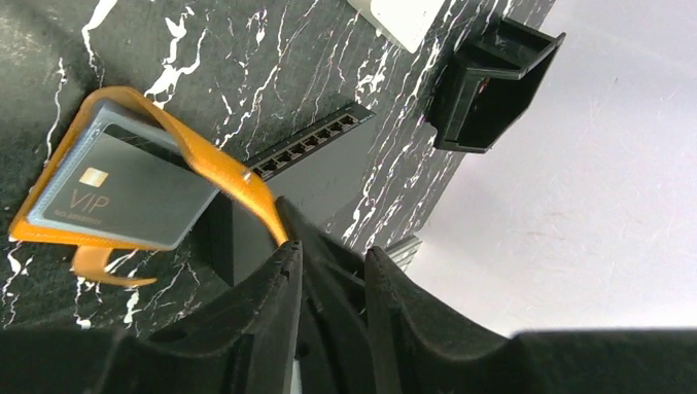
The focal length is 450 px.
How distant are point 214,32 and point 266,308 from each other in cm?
18.3

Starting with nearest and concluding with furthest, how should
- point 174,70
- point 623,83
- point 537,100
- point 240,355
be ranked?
point 240,355 < point 174,70 < point 623,83 < point 537,100

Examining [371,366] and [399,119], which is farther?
[399,119]

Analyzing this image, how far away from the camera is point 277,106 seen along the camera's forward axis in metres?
0.305

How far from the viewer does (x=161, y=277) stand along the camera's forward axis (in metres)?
0.306

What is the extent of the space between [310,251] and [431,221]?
719 mm

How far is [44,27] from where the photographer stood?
0.532 feet

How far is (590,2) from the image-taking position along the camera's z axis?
754 mm

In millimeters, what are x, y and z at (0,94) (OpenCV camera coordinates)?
(-131, -39, 163)

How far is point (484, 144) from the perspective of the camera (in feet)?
1.890

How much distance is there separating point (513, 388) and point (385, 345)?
2.16 inches

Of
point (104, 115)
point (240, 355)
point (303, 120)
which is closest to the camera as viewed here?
point (240, 355)

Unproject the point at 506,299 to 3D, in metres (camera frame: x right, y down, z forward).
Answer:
(0.310, 0.203, 0.882)

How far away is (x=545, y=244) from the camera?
32.77 inches

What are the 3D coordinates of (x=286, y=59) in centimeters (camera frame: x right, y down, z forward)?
(-4.0, -8.8, 28.5)

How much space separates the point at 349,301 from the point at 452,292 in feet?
2.432

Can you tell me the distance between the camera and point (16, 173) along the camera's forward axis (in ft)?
0.605

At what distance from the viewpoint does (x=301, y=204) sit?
0.360 meters

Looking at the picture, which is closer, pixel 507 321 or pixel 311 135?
pixel 311 135

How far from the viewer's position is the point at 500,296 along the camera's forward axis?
888 mm

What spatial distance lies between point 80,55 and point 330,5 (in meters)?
0.163

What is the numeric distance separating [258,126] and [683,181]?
2.396 ft

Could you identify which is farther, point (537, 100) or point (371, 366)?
point (537, 100)
